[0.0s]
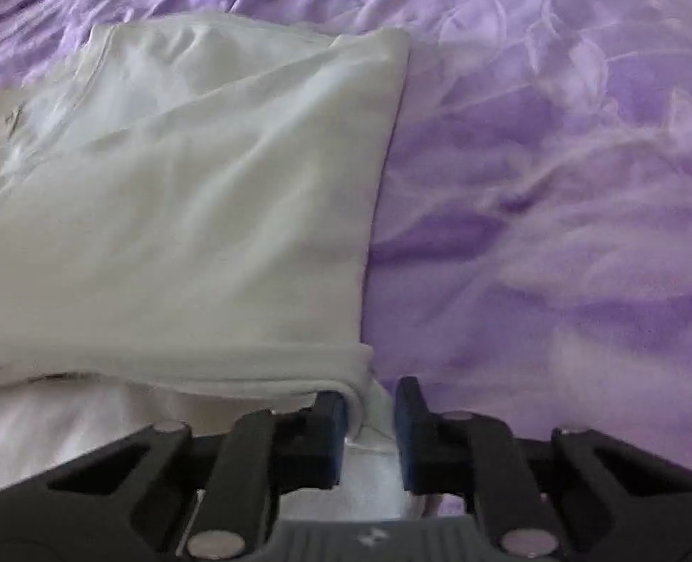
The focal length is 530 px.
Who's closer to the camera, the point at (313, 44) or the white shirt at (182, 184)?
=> The white shirt at (182, 184) is closer.
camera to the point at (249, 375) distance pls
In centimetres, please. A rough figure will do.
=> 16 cm or so.
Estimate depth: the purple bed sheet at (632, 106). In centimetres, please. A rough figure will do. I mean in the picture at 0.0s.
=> 20 cm from the camera.
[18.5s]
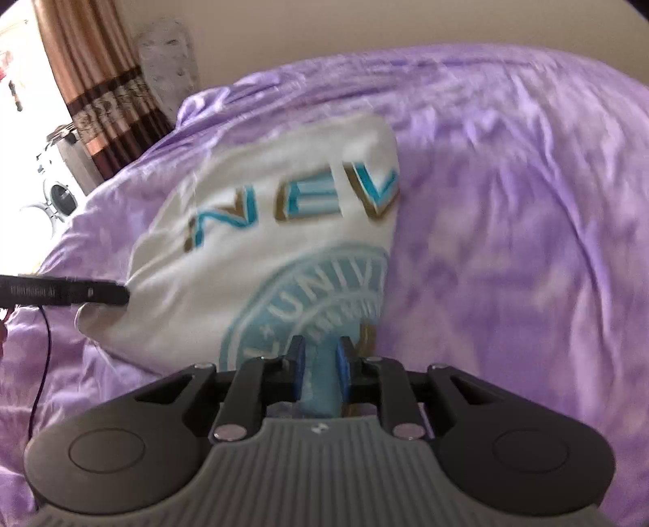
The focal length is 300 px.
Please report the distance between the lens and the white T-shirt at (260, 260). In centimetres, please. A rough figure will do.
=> The depth is 18 cm.
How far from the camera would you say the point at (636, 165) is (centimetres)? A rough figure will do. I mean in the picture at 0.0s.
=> The point at (636, 165) sits about 19 cm away.
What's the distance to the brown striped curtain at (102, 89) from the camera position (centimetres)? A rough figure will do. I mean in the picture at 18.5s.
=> Roughly 100 cm from the viewpoint.
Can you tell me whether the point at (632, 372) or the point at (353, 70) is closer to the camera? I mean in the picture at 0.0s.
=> The point at (632, 372) sits closer.
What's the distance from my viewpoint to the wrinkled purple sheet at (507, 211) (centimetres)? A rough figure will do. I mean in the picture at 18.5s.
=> It's roughly 22 cm from the lens.
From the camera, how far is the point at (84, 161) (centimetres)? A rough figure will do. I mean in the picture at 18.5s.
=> Depth: 140 cm.
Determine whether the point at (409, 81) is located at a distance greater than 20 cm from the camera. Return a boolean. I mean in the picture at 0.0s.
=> True
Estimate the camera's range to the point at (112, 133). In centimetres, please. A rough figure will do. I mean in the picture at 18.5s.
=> 113 cm, roughly.
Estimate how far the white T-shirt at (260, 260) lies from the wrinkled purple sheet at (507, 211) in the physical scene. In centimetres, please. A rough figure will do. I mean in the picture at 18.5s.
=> Best guess: 20 cm.
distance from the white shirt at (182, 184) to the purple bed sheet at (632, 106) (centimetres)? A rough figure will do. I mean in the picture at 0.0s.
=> I get 20 cm.
